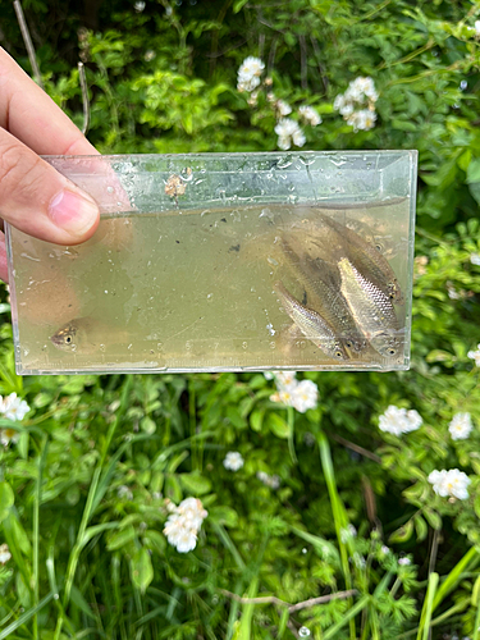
What is the length of the transparent case at its widest or tallest, whichever is longer?
[A] 0.143m
[B] 0.099m
[C] 0.068m
[D] 0.208m
Answer: [A] 0.143m
In this picture, how far from the camera is the transparent case?
[A] 0.026m
[B] 0.095m
[C] 0.181m
[D] 0.049m
Answer: [C] 0.181m
